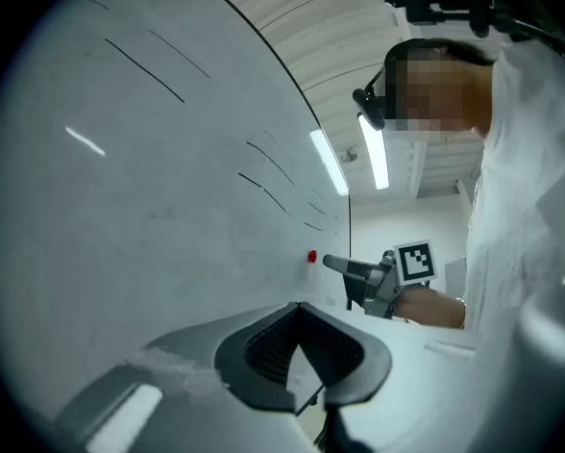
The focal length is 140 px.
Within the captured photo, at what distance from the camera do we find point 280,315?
8.3 centimetres

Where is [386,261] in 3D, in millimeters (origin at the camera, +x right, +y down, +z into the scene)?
(182, 62, 216)

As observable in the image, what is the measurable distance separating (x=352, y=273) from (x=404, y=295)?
0.335ft

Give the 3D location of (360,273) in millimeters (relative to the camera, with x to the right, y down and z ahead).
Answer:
(140, 85, 233)

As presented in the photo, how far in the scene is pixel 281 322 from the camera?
0.263ft

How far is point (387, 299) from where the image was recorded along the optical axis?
0.659ft

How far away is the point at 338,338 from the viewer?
62 mm

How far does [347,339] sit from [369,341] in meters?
0.011

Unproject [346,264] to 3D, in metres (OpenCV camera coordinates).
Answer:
(0.120, 0.073, 0.253)

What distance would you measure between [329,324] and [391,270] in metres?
0.203

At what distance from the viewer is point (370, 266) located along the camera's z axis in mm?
224

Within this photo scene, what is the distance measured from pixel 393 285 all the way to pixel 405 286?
0.074 feet

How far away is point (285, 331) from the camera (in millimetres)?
84

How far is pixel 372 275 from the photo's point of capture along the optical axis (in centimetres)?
22.1

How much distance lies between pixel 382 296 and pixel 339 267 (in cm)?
9.5

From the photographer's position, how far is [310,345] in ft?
0.269

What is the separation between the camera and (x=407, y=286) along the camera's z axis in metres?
0.185
